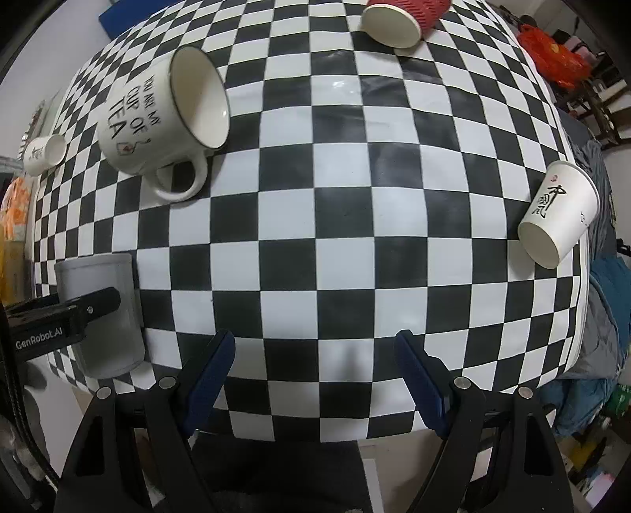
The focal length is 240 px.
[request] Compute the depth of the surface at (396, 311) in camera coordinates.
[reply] The distance between the lens and the surface at (396, 311) is 7.2 inches.
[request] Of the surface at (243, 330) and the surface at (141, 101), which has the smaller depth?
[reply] Between the surface at (243, 330) and the surface at (141, 101), the lens is nearest to the surface at (141, 101).
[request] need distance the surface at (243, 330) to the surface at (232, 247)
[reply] Measured point to point, the surface at (243, 330) and the surface at (232, 247) are 2.7 inches apart.
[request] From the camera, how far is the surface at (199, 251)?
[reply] The z-distance from the camera to the surface at (199, 251) is 7.5 inches.
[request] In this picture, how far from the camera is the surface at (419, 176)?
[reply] The camera depth at the surface at (419, 176) is 6.9 inches.
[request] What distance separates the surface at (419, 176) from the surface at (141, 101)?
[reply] The distance from the surface at (419, 176) to the surface at (141, 101) is 8.4 inches.
